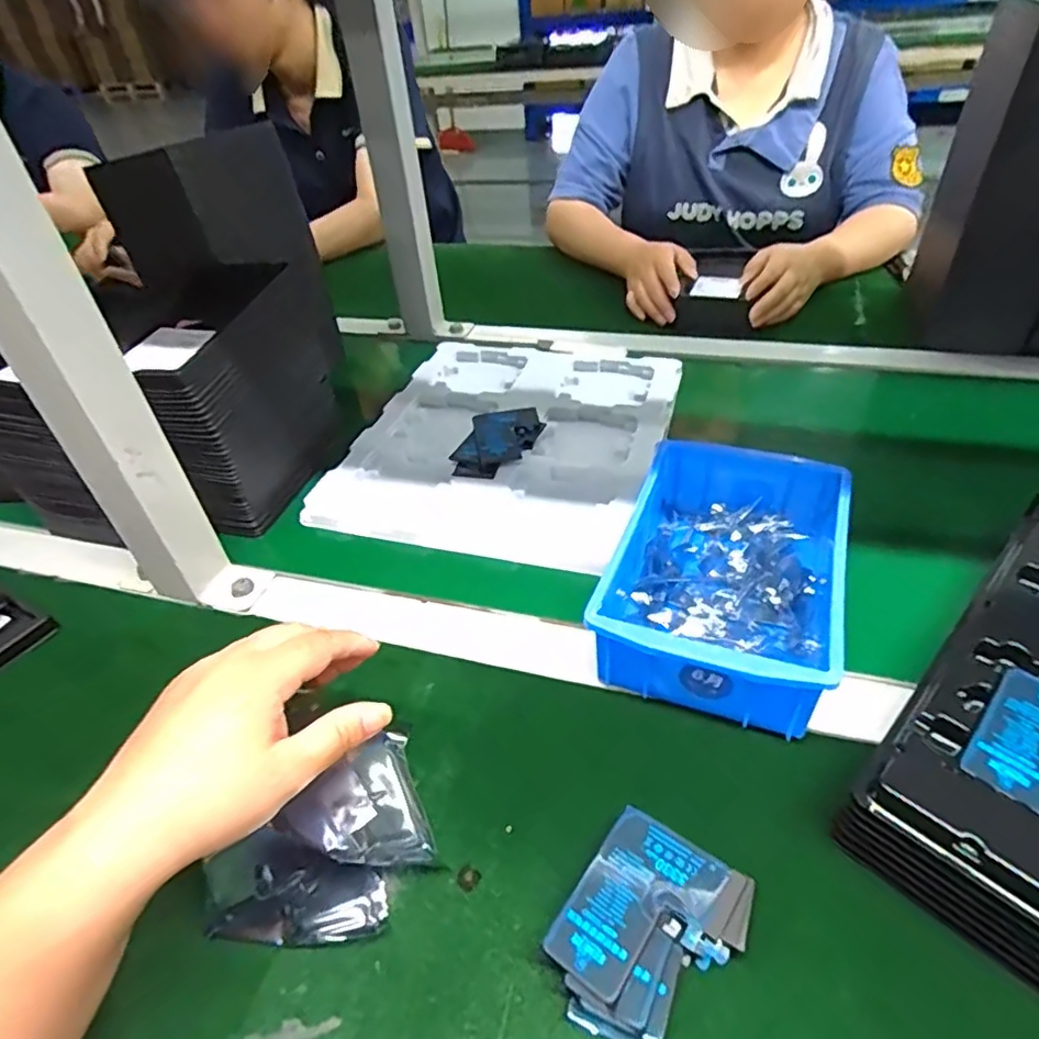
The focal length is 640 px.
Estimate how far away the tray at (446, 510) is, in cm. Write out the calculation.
Edge pixels: (318, 481), (624, 532)
Actual span ≈ 29.2 cm
Apparent span = √((624 - 318)² + (532 - 481)²) = 310 px
Depth = focal length × actual span / apparent span = 640 × 29.2 / 310 = 60.3 cm
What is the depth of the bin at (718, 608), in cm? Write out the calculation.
Edge pixels: (723, 445), (723, 719)
Actual span ≈ 17.7 cm
Apparent span = 719 - 445 = 274 px
Depth = focal length × actual span / apparent span = 640 × 17.7 / 274 = 41.3 cm
